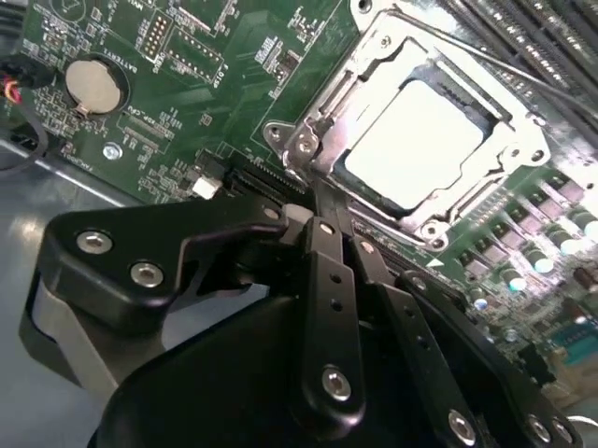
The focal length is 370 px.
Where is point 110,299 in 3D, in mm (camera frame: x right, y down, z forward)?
(-33, 14, 65)

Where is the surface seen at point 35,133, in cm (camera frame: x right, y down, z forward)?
(-10.8, -3.7, 15.1)

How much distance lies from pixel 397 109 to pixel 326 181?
0.041 metres

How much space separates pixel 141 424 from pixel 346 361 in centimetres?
3.5

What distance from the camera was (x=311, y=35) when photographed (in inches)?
5.24

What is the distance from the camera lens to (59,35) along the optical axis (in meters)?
0.135

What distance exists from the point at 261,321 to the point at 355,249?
53mm

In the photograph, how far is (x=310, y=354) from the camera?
2.61 inches

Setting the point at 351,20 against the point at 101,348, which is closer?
the point at 101,348

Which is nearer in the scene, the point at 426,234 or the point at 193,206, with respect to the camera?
the point at 193,206

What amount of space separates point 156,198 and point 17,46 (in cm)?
7.6

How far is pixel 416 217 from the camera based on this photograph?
166 mm

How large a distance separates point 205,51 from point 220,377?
119mm

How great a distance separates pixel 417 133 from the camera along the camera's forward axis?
0.143 m

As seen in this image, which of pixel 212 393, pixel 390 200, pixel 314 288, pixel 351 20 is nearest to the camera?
pixel 212 393

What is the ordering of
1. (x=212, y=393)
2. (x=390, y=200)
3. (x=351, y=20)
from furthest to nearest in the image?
(x=390, y=200) > (x=351, y=20) > (x=212, y=393)

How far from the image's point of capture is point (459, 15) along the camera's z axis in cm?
12.7

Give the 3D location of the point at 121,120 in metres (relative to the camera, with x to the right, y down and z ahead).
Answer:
(-0.073, -0.042, 0.152)

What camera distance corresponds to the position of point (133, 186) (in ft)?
0.552

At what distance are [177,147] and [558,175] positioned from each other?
0.165m

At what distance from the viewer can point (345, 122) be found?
0.143 metres

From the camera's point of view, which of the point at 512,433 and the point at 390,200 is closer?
the point at 512,433

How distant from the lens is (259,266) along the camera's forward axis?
11.0 centimetres
